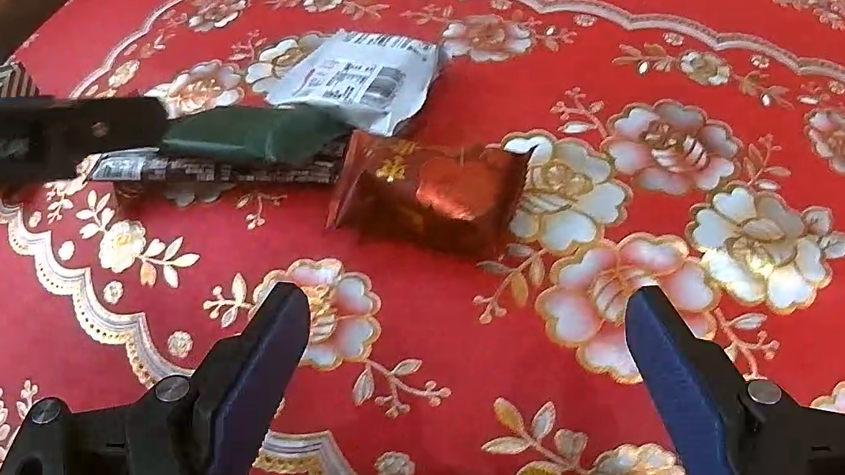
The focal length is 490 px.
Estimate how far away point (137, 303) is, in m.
0.17
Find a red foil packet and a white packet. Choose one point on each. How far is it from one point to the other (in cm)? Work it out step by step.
Red foil packet: pixel (443, 198), depth ≈ 16.1 cm
White packet: pixel (374, 81), depth ≈ 21.0 cm
Offset in the image plane ≈ 5.9 cm
Depth offset = 21.0 - 16.1 = 4.9 cm
Total distance = sqrt(offset in the image plane^2 + depth offset^2) = sqrt(5.9^2 + 4.9^2) = 7.7 cm
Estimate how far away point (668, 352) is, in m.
0.09
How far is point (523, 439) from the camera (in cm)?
13.2
